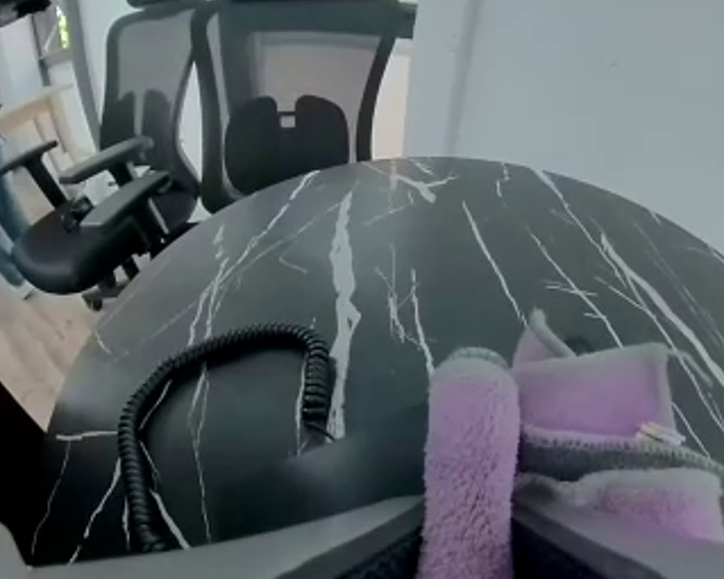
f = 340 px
Query: distance from camera to the spot at pixel (668, 348)?
Result: About 21.8 cm
Query: distance from camera to the spot at pixel (716, 123)?
Result: About 39.9 cm
Query: distance from camera to the spot at pixel (407, 566)?
Result: About 7.4 cm
Query: distance from camera to the spot at pixel (704, 94)?
Result: About 39.2 cm
Query: distance from camera to the spot at pixel (489, 337)?
Result: About 24.5 cm
Query: distance from camera to the spot at pixel (234, 396)?
Result: About 22.5 cm
Query: Estimate depth: the spot at pixel (502, 414).
Result: About 8.5 cm
